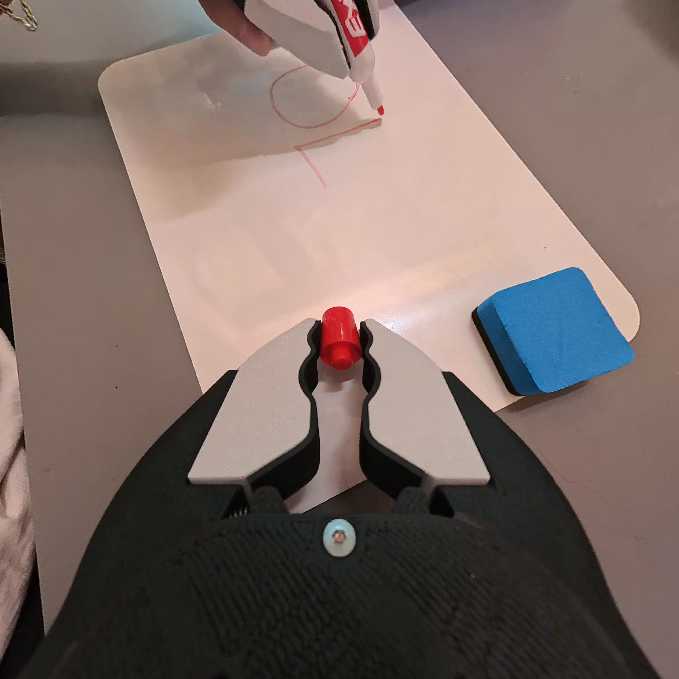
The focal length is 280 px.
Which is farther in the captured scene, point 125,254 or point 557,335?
point 125,254

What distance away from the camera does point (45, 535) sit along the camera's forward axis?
0.417ft

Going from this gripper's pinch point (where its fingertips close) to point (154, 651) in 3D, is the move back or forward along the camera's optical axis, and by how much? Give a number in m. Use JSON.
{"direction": "back", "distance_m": 0.106}

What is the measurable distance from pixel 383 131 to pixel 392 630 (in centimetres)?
23.5

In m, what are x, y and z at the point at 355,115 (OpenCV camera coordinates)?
(0.011, -0.153, 0.194)

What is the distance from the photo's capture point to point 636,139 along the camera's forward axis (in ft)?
0.626

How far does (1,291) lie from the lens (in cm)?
25.9

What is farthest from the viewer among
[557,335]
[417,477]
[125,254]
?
[125,254]

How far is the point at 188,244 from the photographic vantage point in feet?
0.546

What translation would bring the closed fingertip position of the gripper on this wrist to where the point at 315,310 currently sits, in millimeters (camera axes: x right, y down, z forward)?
(-14, -8, 11)

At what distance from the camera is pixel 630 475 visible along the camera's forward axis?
135mm

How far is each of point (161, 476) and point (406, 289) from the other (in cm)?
13.6

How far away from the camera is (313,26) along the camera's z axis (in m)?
0.136

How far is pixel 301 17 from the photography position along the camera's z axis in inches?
5.24

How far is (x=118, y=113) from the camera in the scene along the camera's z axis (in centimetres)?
19.3

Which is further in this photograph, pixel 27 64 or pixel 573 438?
pixel 27 64

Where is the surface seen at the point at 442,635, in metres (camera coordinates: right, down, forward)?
(0.014, 0.041, 0.040)

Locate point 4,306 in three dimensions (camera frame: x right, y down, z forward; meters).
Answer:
(-0.289, -0.028, 0.245)

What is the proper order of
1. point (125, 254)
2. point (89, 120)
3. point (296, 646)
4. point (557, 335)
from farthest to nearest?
point (89, 120)
point (125, 254)
point (557, 335)
point (296, 646)

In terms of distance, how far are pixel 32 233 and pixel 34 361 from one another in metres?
0.081

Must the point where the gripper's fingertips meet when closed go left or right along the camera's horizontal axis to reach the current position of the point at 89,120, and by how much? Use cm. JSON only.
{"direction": "left", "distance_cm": 16.9}

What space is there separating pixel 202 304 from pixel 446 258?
14.0 centimetres

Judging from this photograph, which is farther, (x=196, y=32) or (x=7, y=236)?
(x=196, y=32)

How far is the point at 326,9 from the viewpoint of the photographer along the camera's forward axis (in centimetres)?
13.8

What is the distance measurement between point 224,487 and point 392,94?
253 millimetres

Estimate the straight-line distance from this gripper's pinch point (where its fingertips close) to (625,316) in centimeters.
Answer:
15.5

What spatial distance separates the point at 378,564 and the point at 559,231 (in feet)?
0.665
